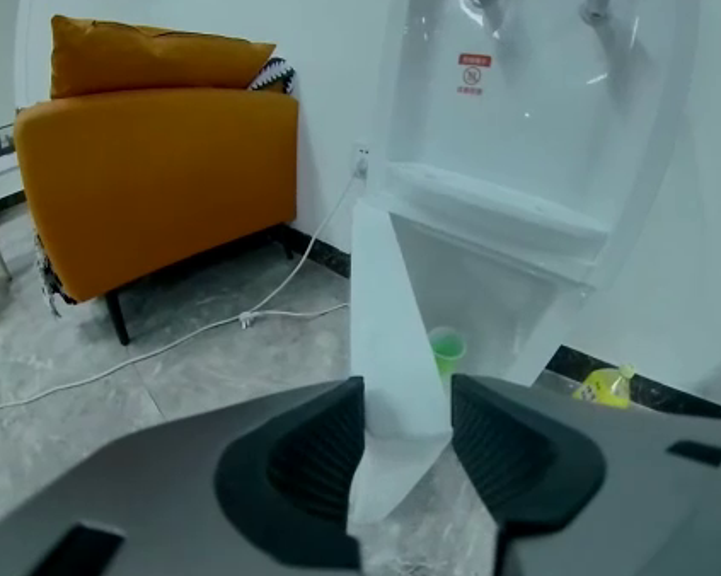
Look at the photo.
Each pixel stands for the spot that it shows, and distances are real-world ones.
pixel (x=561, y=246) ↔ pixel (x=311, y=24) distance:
0.822 m.
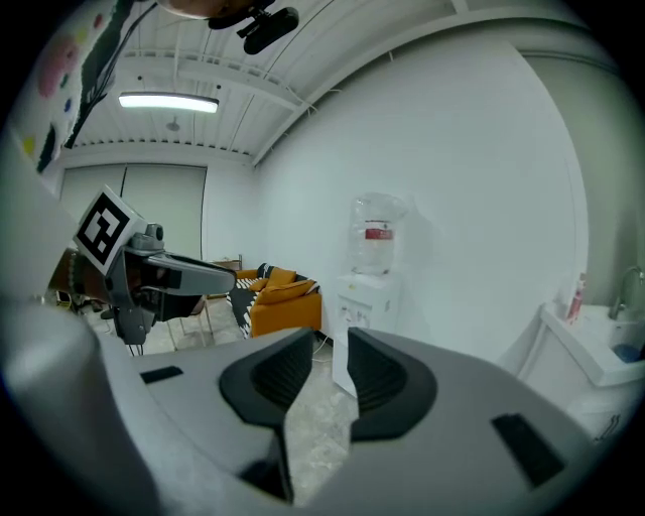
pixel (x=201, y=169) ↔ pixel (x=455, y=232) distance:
4.045 m.
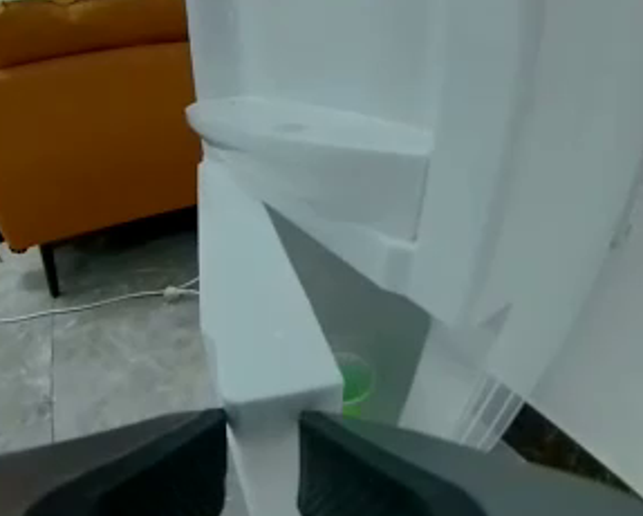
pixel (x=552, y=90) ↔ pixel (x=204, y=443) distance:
0.140 m.
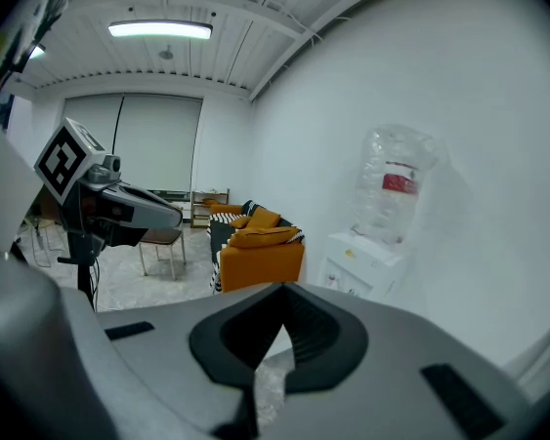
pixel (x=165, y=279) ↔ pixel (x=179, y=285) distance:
0.178 m.
